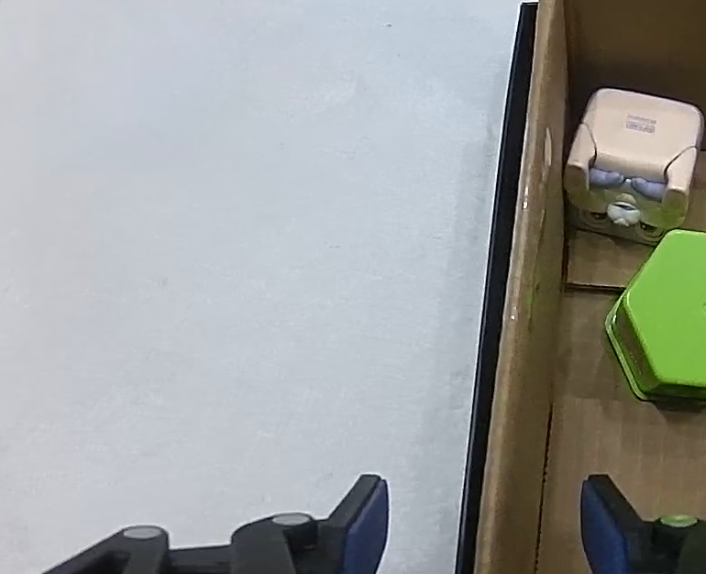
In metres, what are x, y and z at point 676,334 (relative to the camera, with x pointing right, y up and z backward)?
(0.091, -0.013, -0.177)

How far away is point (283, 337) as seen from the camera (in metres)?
0.279

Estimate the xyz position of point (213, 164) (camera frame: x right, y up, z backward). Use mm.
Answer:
(-72, 62, -337)

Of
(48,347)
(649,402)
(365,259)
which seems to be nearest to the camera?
(649,402)

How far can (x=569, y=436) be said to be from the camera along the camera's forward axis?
0.713ft

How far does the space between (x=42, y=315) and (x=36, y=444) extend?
68 mm

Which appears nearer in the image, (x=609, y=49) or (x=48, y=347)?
(x=609, y=49)

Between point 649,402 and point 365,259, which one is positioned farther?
point 365,259

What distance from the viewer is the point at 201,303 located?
0.300 metres

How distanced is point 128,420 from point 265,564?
217 millimetres

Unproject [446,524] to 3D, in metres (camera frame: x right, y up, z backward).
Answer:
(0.031, -0.083, -0.227)

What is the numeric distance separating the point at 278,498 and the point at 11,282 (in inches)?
8.24

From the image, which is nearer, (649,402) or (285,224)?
(649,402)

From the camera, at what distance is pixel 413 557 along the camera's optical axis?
0.225m

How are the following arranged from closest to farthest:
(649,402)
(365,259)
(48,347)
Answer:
(649,402) → (365,259) → (48,347)

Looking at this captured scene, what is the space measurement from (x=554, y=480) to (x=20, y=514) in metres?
0.241

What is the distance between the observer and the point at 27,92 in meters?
0.432

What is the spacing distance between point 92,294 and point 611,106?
252mm

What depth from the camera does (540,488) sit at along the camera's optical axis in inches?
8.10

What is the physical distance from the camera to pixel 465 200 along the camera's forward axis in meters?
0.283

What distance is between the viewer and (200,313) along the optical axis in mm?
298

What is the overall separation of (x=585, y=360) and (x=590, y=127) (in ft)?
0.270

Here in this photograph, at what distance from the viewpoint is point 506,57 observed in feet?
1.034
